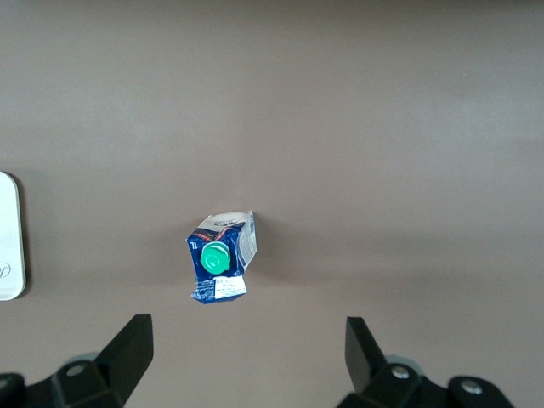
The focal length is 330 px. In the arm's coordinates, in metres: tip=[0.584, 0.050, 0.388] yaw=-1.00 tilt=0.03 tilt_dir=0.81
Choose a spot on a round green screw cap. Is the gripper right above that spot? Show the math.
Round green screw cap: at (214, 258)
Going straight down, the gripper lands at: (267, 221)
Error right in the picture ≈ -0.056 m
Error up in the picture ≈ -0.017 m
Picture right, in the arm's axes = (cos(yaw), sin(yaw)) = (cos(-1.00), sin(-1.00)) = (0.540, -0.841)
Picture up, in the arm's axes = (-sin(yaw), cos(yaw)) = (0.841, 0.540)
Move = error right × picture right + error up × picture up = -0.056 × (0.540, -0.841) + (-0.017) × (0.841, 0.540) = (-0.045, 0.038) m
Goal = tip + move = (0.584, 0.050) + (-0.045, 0.038) = (0.539, 0.088) m
Distance to move = √((-0.045)² + 0.038²) = 0.059 m
Lined up (within 0.02 m)? 0.059 ≥ 0.02, so no
